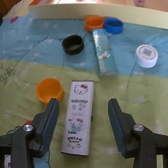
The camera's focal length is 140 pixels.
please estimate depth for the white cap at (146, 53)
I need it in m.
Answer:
0.156
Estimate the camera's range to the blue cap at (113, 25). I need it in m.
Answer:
0.201
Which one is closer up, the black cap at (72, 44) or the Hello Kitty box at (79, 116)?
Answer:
Hello Kitty box
